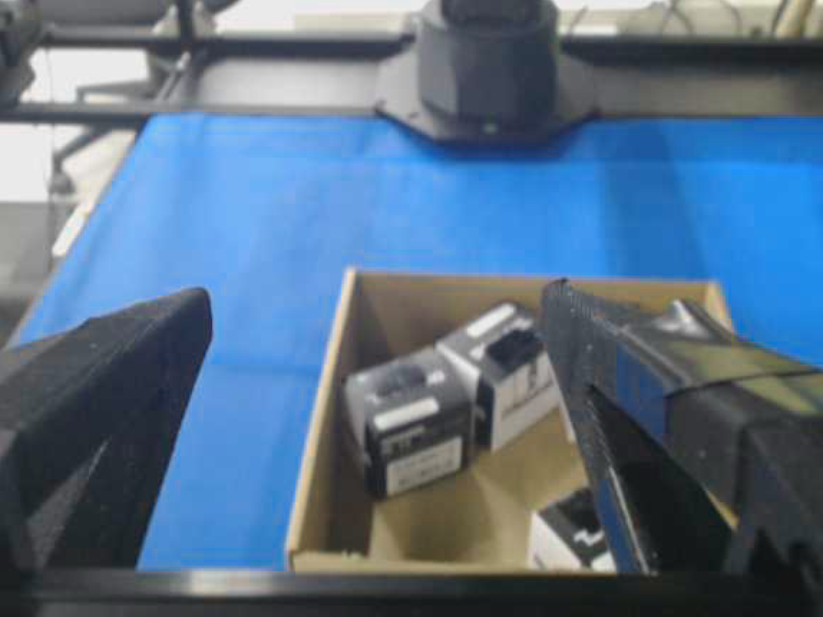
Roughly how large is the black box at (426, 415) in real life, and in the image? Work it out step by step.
Actual size ≈ 7.1 cm
Endpoints: (347, 444), (470, 400)
Size in pixels = √((470 − 347)² + (444 − 400)²) = 131 px
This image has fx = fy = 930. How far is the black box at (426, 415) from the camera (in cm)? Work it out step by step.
Distance = focal length × actual size ÷ size in pixels = 930 × 7.1 ÷ 131 = 50.4 cm
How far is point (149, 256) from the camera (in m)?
0.69
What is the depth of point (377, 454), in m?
0.48
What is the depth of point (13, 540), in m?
0.09
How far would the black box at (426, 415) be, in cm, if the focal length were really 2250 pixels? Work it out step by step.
Distance = focal length × actual size ÷ size in pixels = 2250 × 7.1 ÷ 131 = 121.9 cm
